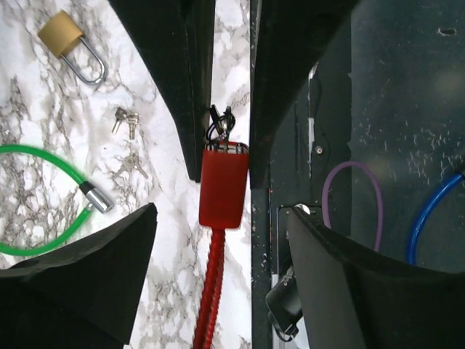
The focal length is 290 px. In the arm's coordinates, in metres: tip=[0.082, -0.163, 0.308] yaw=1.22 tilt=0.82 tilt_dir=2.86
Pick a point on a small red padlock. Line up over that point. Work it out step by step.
Small red padlock: pixel (225, 163)
Where the gripper would land: (222, 213)
Offset right in the image ≈ 0.007 m
Offset up in the image ≈ 0.026 m
Image right, in the arm's axes = (cos(yaw), sin(yaw)) = (cos(1.22), sin(1.22)) = (0.344, 0.939)
Image up, in the arm's axes = (-sin(yaw), cos(yaw)) = (-0.939, 0.344)
Move = offset right × image right + offset up × image up = 0.007 × (0.344, 0.939) + 0.026 × (-0.939, 0.344) = (-0.022, 0.016) m
Target = tip + move = (0.082, -0.163) + (-0.022, 0.016) = (0.060, -0.147) m
Length of the move = √((-0.022)² + 0.016²) = 0.027 m
Lined up before the move (within 0.02 m)? 0.027 ≥ 0.02, so no
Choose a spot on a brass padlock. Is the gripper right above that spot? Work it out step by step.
Brass padlock: pixel (60, 34)
Where the gripper would land: (222, 213)
Offset right in the image ≈ -0.274 m
Offset up in the image ≈ 0.220 m
Image right, in the arm's axes = (cos(yaw), sin(yaw)) = (cos(1.22), sin(1.22)) = (0.344, 0.939)
Image up, in the arm's axes = (-sin(yaw), cos(yaw)) = (-0.939, 0.344)
Move = offset right × image right + offset up × image up = -0.274 × (0.344, 0.939) + 0.220 × (-0.939, 0.344) = (-0.301, -0.182) m
Target = tip + move = (0.082, -0.163) + (-0.301, -0.182) = (-0.219, -0.345) m
Length of the move = √((-0.301)² + (-0.182)²) = 0.352 m
Lined up (within 0.02 m)? 0.352 ≥ 0.02, so no
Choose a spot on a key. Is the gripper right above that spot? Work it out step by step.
Key: pixel (120, 114)
Where the gripper would land: (222, 213)
Offset right in the image ≈ -0.195 m
Offset up in the image ≈ 0.103 m
Image right, in the arm's axes = (cos(yaw), sin(yaw)) = (cos(1.22), sin(1.22)) = (0.344, 0.939)
Image up, in the arm's axes = (-sin(yaw), cos(yaw)) = (-0.939, 0.344)
Move = offset right × image right + offset up × image up = -0.195 × (0.344, 0.939) + 0.103 × (-0.939, 0.344) = (-0.164, -0.148) m
Target = tip + move = (0.082, -0.163) + (-0.164, -0.148) = (-0.082, -0.311) m
Length of the move = √((-0.164)² + (-0.148)²) = 0.221 m
Lined up (within 0.02 m)? 0.221 ≥ 0.02, so no
